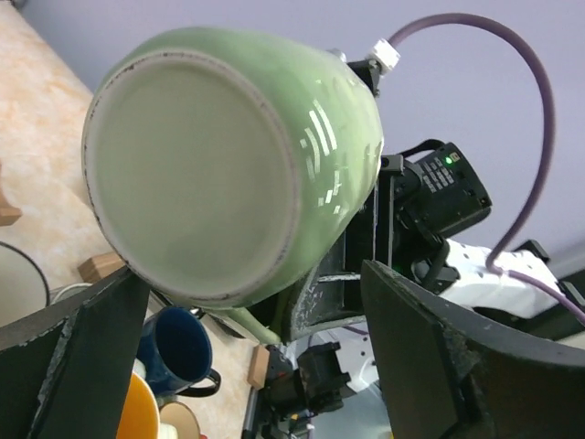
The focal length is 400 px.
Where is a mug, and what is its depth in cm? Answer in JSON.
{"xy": [232, 112], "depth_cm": 9.5}
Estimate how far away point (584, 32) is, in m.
0.599
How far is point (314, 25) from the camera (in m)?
0.658
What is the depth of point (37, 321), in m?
0.088
